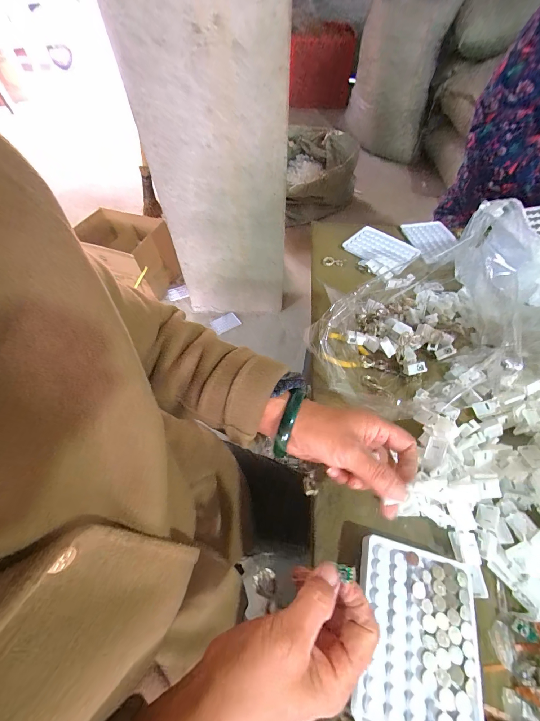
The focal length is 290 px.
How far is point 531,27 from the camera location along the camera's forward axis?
1.833ft

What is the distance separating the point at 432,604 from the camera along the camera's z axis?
9.95 inches

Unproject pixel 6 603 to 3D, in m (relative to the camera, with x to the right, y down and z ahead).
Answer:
(-0.104, 0.096, 0.113)

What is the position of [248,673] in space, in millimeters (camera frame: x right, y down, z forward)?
(-13, 191, 175)

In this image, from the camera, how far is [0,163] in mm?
150

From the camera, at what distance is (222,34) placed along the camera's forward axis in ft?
1.96

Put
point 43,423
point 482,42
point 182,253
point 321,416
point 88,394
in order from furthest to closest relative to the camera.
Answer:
point 482,42 > point 182,253 > point 321,416 > point 88,394 > point 43,423

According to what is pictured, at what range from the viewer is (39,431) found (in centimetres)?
15.7

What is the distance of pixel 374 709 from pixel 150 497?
0.796ft

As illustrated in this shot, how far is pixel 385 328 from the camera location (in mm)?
441

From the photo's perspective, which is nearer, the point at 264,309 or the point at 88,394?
the point at 88,394

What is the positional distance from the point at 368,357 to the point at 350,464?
21.8 cm

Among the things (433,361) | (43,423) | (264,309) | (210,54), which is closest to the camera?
(43,423)

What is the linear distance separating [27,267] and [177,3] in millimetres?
796

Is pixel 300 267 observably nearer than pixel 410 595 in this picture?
No

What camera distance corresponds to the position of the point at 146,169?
4.132 feet

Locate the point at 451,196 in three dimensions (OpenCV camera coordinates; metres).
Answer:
(0.551, -0.498, 0.866)

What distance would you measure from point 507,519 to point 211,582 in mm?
330

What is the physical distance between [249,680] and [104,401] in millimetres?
193

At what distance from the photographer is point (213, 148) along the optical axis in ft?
2.69

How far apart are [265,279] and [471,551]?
1132 mm

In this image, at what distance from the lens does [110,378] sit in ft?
0.61

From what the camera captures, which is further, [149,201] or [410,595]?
[149,201]
